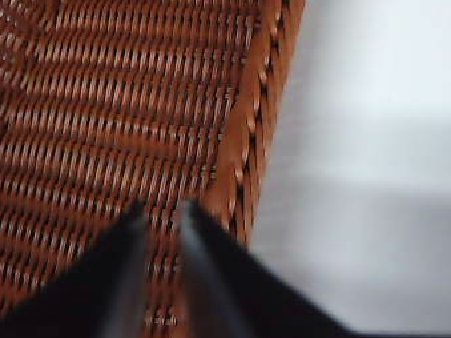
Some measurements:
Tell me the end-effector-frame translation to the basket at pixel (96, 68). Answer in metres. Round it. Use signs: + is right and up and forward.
(-0.04, -0.03, 0.21)

